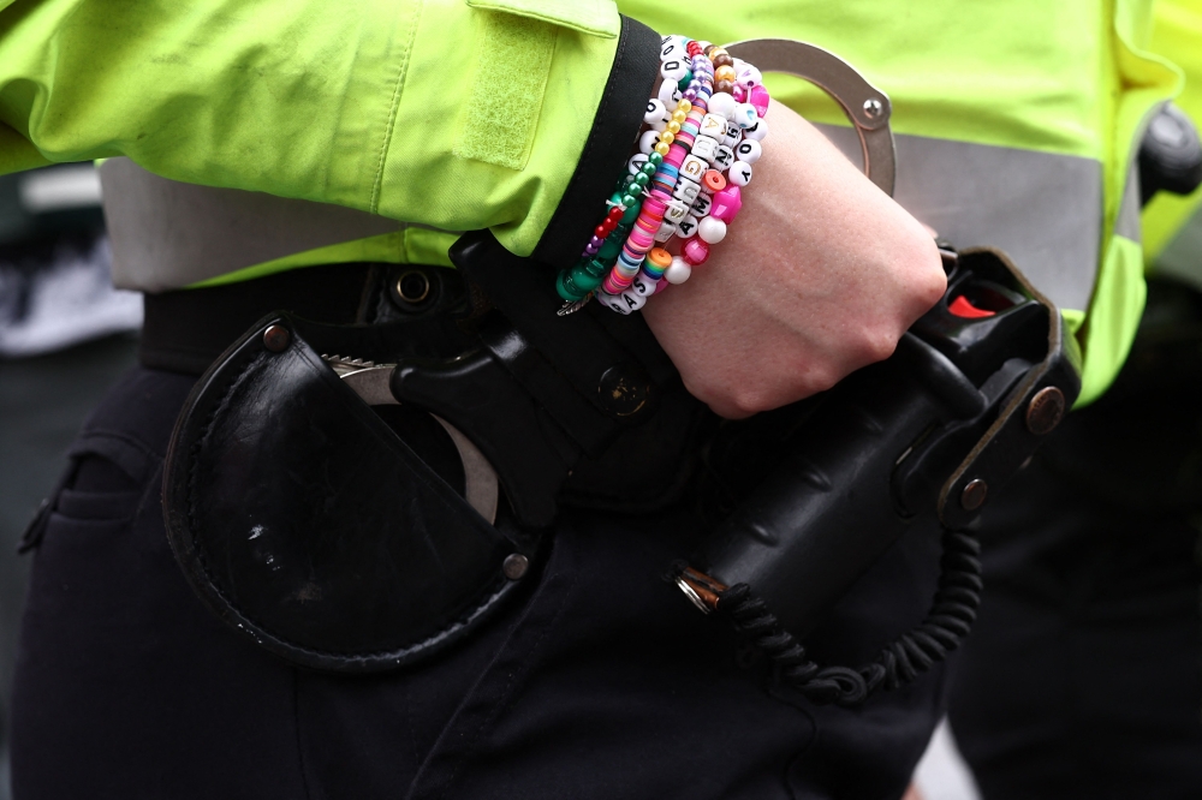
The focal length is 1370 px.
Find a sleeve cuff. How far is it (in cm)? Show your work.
Position in the image: (605, 145)
Endpoints: (557, 266), (650, 30)
Size in the image = sqrt((650 - 557)^2 + (266 - 30)^2) = 254 px
Physical size ≈ 6.8 cm
Depth = focal length * physical size / size in the image = 1370 * 6.8 / 254 = 36.7 cm
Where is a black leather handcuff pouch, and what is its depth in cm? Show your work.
Position in the image: (322, 517)
Endpoints: (192, 390), (452, 639)
Size in the image = sqrt((452 - 192)^2 + (639 - 390)^2) = 360 px
Physical size ≈ 10.3 cm
Depth = focal length * physical size / size in the image = 1370 * 10.3 / 360 = 39.2 cm
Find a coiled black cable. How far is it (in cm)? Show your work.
Position in the image: (892, 655)
Endpoints: (769, 657), (979, 604)
Size in the image = sqrt((979 - 769)^2 + (657 - 604)^2) = 217 px
Physical size ≈ 6.7 cm
Depth = focal length * physical size / size in the image = 1370 * 6.7 / 217 = 42.3 cm
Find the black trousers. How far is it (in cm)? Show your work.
Position in the image: (445, 714)
Endpoints: (27, 634), (942, 706)
Size in the image = sqrt((942 - 27)^2 + (706 - 634)^2) = 918 px
Physical size ≈ 28.1 cm
Depth = focal length * physical size / size in the image = 1370 * 28.1 / 918 = 41.9 cm
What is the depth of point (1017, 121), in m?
0.447
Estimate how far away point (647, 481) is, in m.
0.435
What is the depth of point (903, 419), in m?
0.412
